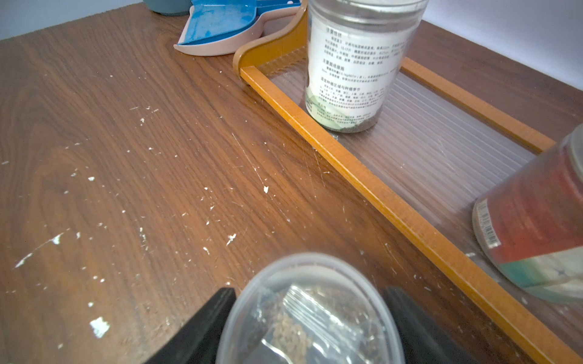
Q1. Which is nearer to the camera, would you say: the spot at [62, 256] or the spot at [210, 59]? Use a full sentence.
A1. Of the spot at [62, 256] and the spot at [210, 59], the lower depth value goes to the spot at [62, 256].

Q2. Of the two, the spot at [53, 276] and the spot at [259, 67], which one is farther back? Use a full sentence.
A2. Comparing the spot at [53, 276] with the spot at [259, 67], the object at greater depth is the spot at [259, 67].

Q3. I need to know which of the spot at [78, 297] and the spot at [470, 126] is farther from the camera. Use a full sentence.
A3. Of the spot at [78, 297] and the spot at [470, 126], the camera is farther from the spot at [470, 126].

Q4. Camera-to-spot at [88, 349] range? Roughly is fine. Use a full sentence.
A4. The camera sees the spot at [88, 349] at a depth of 13 cm.

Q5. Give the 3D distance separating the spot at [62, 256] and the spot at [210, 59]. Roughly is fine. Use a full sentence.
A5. The spot at [62, 256] and the spot at [210, 59] sit about 27 cm from each other.

